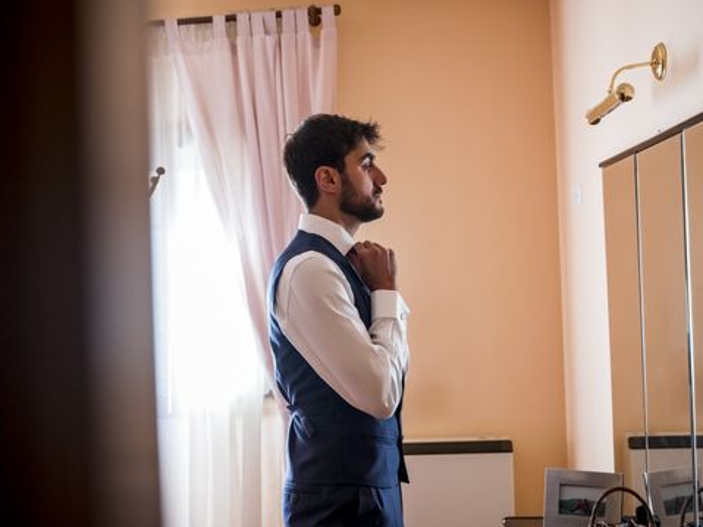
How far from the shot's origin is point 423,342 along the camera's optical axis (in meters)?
3.36

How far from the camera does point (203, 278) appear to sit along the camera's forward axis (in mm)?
3338

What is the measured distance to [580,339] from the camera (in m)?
3.08

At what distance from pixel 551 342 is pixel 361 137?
1.81m

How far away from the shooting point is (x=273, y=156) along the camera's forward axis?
3.28m

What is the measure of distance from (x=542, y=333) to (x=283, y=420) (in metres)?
1.13

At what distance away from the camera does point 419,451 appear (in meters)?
3.22

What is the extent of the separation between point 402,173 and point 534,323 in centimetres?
83

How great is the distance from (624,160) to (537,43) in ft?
3.97

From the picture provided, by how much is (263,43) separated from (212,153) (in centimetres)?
51

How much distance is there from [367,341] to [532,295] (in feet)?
6.32

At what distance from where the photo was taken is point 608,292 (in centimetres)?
261

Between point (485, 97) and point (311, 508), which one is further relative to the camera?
point (485, 97)

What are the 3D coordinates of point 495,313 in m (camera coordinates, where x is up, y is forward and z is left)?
(-0.21, 3.37, -0.60)

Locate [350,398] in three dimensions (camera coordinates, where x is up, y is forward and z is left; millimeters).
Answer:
(-266, 1581, 3)

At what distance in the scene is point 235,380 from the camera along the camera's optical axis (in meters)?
3.30

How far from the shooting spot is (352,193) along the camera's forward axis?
6.04 ft

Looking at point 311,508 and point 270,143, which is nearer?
point 311,508

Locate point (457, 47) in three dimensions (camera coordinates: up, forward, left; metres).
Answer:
(0.92, 3.40, -0.45)

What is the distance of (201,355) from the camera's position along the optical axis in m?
3.31

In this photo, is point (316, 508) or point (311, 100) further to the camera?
point (311, 100)
